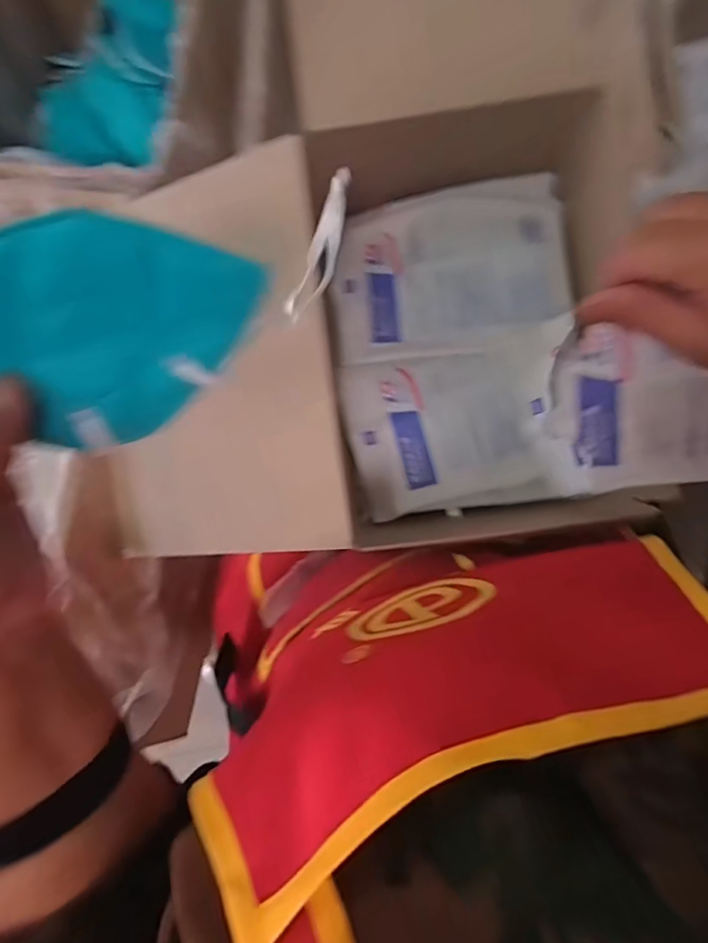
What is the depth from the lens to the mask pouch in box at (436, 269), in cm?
40.0
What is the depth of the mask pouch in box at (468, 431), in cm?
37.5
